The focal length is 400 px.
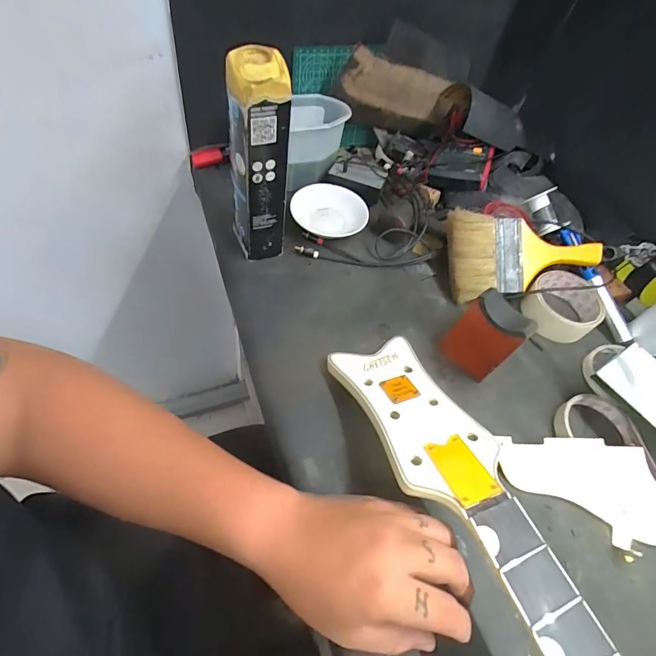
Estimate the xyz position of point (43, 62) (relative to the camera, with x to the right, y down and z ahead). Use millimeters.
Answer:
(-428, -399, 594)

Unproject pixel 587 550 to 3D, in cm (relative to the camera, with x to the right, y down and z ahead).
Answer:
(23.9, 20.4, 36.4)

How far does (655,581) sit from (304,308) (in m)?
0.425

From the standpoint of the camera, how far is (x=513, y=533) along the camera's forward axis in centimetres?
27.8

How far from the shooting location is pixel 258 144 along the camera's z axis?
365mm

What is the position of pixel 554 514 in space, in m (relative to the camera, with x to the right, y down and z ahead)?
(0.215, 0.177, 0.376)

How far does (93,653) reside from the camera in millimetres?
249

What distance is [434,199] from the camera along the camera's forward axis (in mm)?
598

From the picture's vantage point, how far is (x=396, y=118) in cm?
60.8

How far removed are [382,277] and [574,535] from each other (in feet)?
1.093

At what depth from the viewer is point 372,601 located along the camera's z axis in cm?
24.8

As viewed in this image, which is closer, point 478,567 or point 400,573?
point 400,573

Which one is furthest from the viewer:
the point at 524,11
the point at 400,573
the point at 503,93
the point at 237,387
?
the point at 237,387

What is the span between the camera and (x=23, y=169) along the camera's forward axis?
64.9cm

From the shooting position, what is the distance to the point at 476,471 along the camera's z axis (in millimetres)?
311

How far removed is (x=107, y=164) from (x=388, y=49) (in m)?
0.453

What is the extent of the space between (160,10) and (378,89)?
0.287m

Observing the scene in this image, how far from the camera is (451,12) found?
1.920 feet

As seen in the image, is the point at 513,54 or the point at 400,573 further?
the point at 513,54

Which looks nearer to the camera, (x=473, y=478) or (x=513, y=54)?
(x=473, y=478)

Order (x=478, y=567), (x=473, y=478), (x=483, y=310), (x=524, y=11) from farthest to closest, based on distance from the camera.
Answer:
(x=524, y=11) > (x=483, y=310) > (x=478, y=567) > (x=473, y=478)

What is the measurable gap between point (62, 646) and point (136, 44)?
2.005ft

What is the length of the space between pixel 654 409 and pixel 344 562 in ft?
1.162
